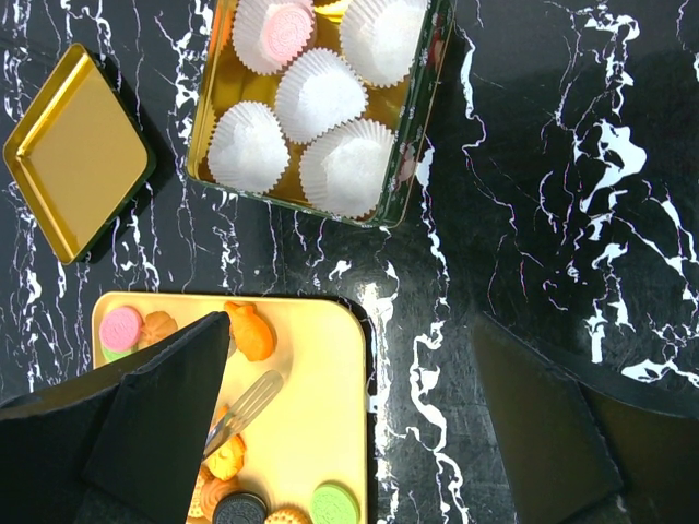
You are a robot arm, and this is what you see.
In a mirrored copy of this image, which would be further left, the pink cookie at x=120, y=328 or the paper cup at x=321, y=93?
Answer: The paper cup
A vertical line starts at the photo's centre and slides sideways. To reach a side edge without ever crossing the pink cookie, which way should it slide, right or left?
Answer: Right
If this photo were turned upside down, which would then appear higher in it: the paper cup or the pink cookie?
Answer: The pink cookie
